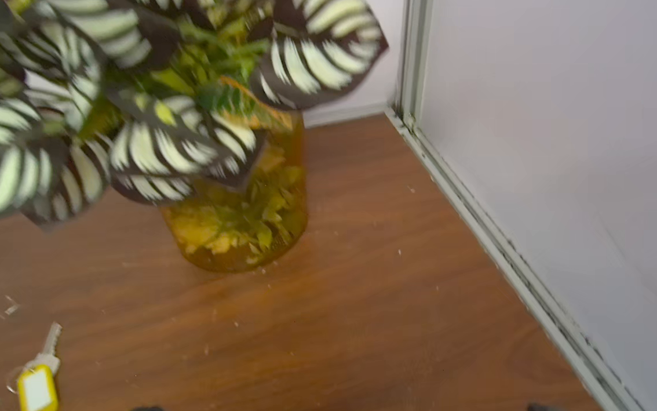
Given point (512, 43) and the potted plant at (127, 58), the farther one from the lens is point (512, 43).
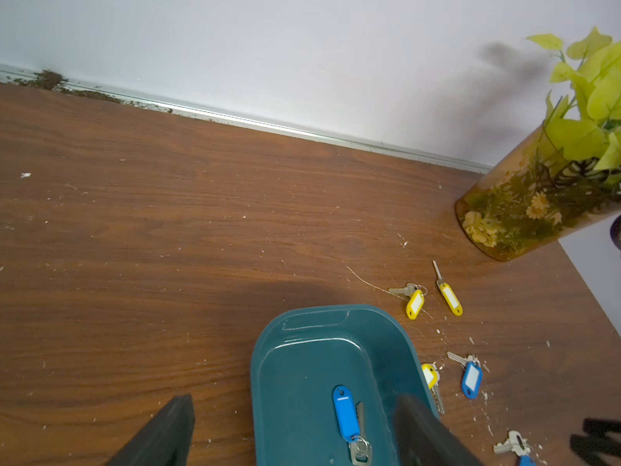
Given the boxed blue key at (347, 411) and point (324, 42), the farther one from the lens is point (324, 42).
